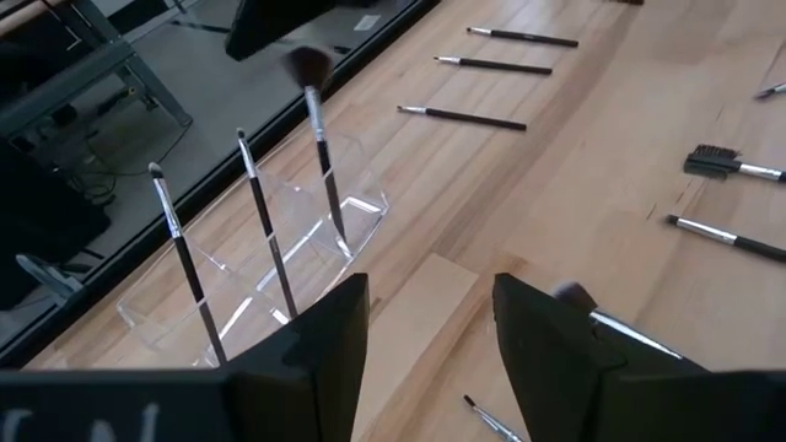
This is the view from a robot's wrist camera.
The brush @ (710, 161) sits 27 cm from the gripper's fingertips.
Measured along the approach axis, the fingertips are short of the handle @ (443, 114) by 31 cm.
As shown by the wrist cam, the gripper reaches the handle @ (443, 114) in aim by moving up.
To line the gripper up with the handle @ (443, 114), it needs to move 4 cm to the right.
